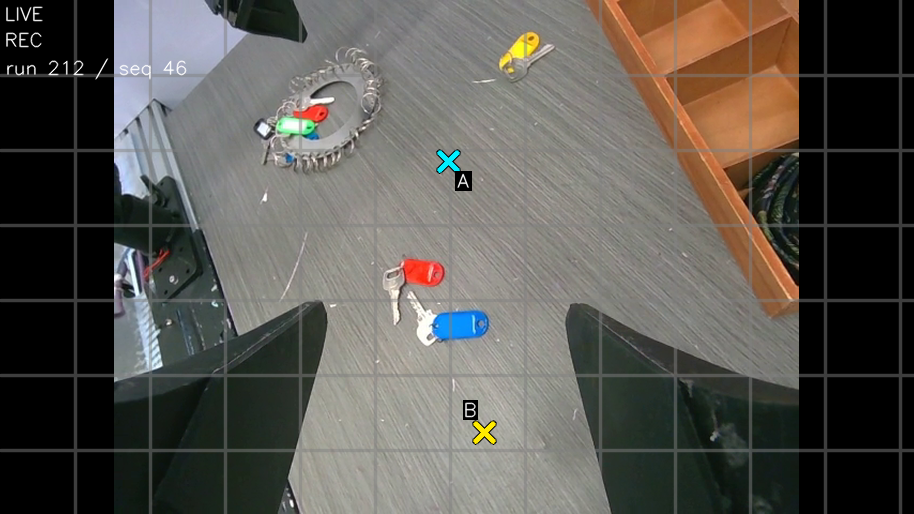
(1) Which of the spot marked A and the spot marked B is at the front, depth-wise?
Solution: The spot marked B
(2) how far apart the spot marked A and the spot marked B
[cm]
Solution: 25 cm
